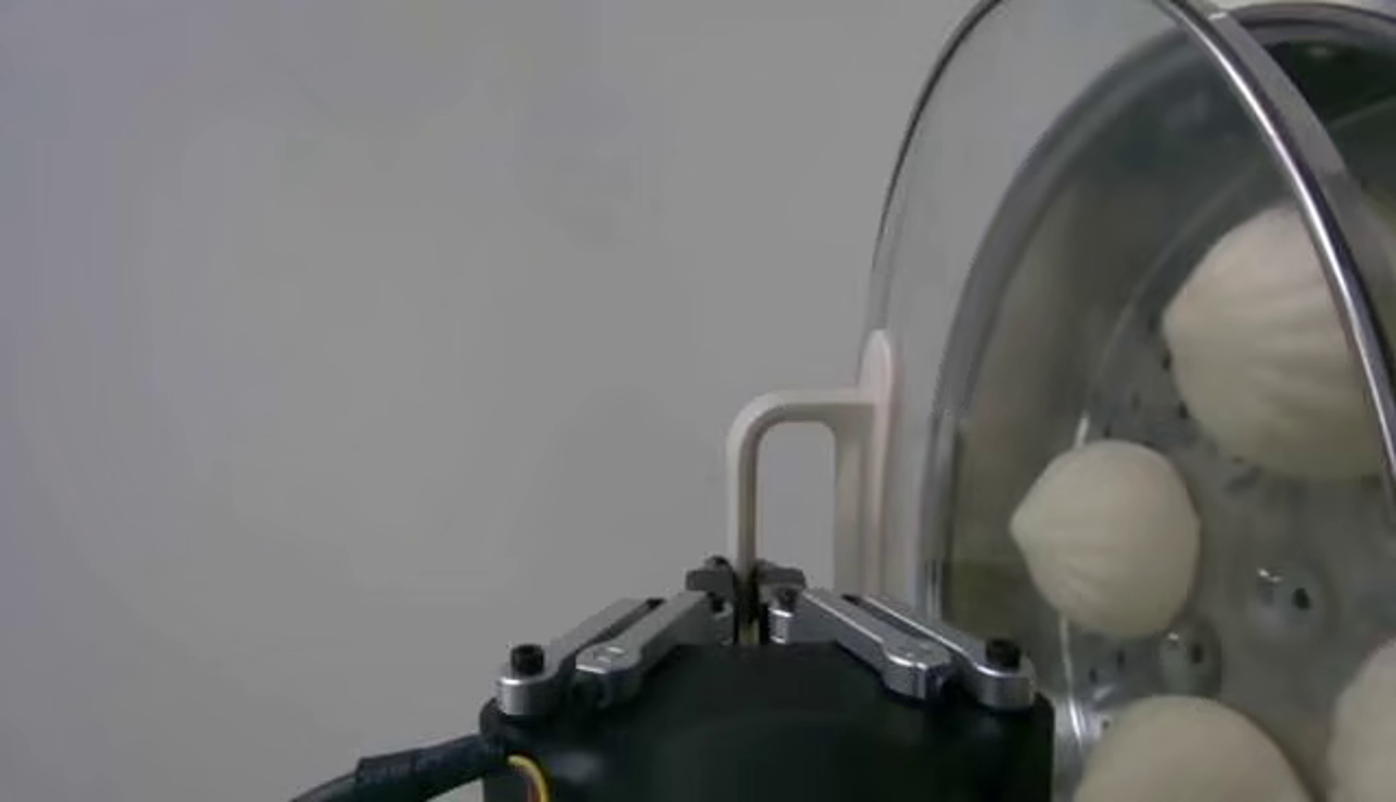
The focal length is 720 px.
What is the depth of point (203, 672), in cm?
58.6
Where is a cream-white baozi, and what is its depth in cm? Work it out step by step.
Location: (1102, 528)
Opposite edges: (1069, 451), (1154, 630)
Span in the image = √((1154 − 1069)² + (630 − 451)²) = 198 px
True span ≈ 7.2 cm
Depth = focal length × true span ÷ span in the image = 720 × 7.2 ÷ 198 = 26.2 cm
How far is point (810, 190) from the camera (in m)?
0.533
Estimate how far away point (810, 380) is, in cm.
54.8
